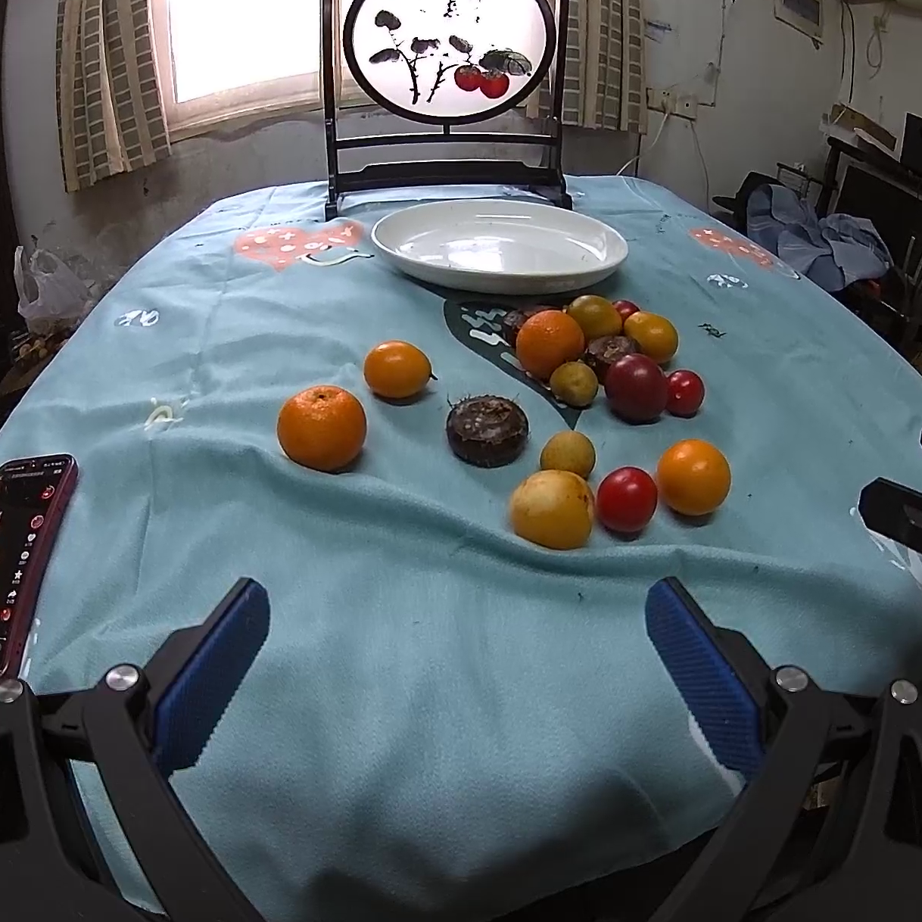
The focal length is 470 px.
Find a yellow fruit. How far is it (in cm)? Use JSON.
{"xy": [554, 502], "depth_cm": 18.4}
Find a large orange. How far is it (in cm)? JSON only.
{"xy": [323, 423], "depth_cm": 21.6}
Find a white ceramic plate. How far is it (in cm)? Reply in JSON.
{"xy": [475, 245], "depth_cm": 46.5}
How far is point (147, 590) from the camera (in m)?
0.174
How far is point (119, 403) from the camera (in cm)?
27.2
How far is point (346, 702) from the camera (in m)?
0.140
